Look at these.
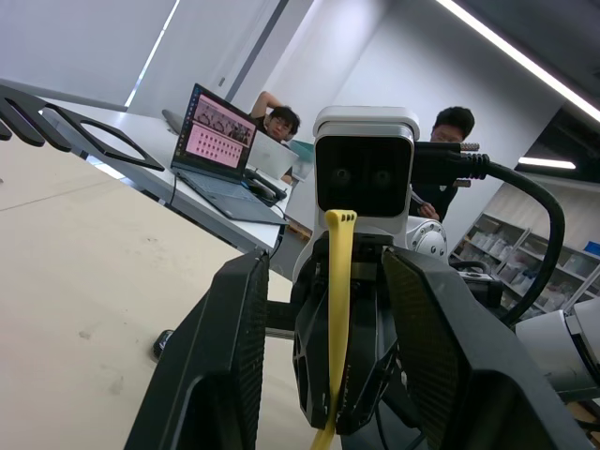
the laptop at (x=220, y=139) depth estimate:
1094 mm.
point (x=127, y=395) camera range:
261 mm.
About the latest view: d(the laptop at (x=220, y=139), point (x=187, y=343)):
1087 mm.
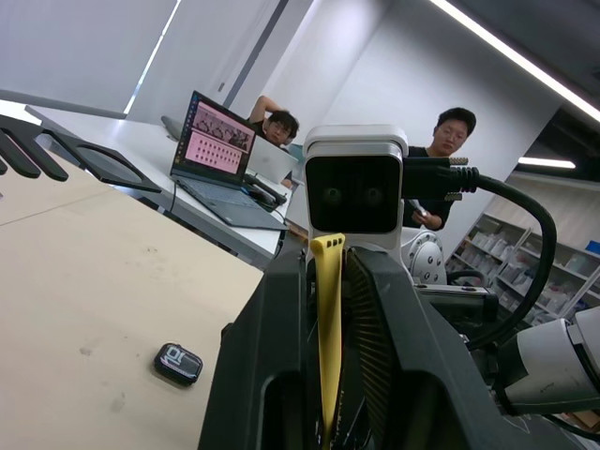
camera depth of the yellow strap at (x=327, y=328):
94 mm.
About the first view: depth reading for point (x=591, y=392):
258 mm.
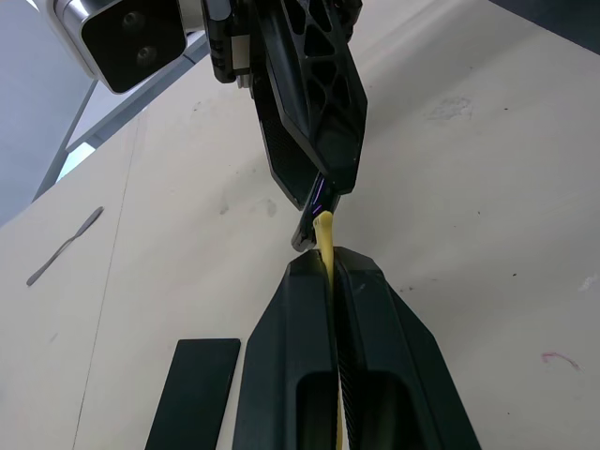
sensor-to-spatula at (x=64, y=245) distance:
467 mm.
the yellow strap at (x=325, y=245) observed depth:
89 mm.
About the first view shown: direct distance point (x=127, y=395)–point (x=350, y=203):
213 mm.
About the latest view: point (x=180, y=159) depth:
414 mm.
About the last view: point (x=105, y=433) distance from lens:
241 mm.
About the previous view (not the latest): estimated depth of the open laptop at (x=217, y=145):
1089 mm.
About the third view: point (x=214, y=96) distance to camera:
460 mm.
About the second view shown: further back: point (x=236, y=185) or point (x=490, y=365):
Point (x=236, y=185).
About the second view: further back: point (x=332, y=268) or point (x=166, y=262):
Point (x=166, y=262).
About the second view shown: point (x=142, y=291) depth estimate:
403 mm.
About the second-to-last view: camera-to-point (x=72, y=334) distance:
296 mm.
